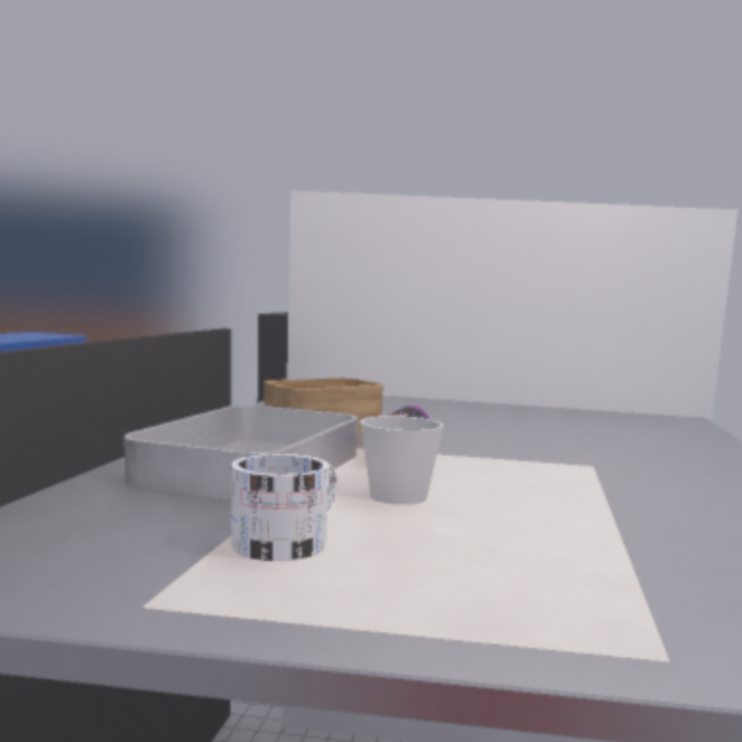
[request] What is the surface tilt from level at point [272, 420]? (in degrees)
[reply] 90°.
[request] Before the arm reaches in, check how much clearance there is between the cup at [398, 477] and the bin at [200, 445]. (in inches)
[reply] 2.7 inches.
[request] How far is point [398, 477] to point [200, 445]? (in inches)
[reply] 12.8 inches.
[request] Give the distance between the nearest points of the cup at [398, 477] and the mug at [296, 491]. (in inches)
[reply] 3.5 inches.
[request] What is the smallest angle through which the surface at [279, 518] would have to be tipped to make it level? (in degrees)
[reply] 90°.
